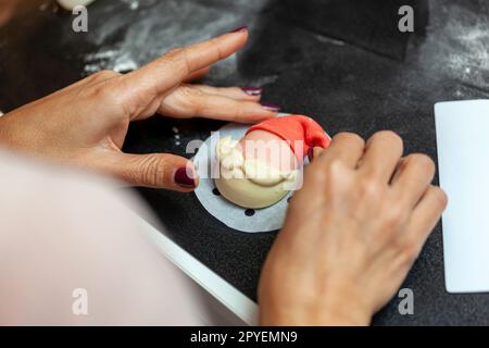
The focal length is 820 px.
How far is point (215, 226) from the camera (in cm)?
52.5
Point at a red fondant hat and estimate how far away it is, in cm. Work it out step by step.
Pixel: (296, 133)
Endpoints: (252, 126), (329, 141)
Size in pixels = sqrt((329 - 252)^2 + (141 - 126)^2) = 78 px
True size: about 4.9 cm
Distance = focal length * true size / size in pixels = 820 * 4.9 / 78 = 51.5 cm
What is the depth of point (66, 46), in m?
0.635
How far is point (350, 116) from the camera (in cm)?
55.7
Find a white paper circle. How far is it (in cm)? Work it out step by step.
Pixel: (222, 203)
Endpoints: (202, 145), (260, 231)
Size in pixels = sqrt((260 - 202)^2 + (231 - 145)^2) = 104 px
True size: about 6.7 cm
Distance = focal length * true size / size in pixels = 820 * 6.7 / 104 = 52.8 cm
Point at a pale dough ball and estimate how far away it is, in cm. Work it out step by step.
Pixel: (255, 170)
Endpoints: (220, 172), (297, 166)
Size in pixels = sqrt((297 - 220)^2 + (172 - 166)^2) = 77 px
True size: about 4.7 cm
Distance = focal length * true size / size in pixels = 820 * 4.7 / 77 = 50.1 cm
